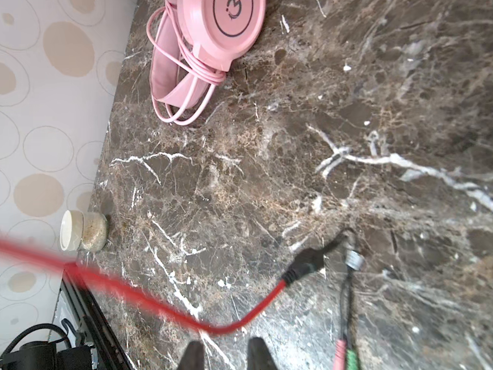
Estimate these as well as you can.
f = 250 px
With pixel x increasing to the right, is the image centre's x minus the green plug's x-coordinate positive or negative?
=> negative
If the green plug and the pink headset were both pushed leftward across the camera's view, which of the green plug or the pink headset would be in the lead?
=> the pink headset
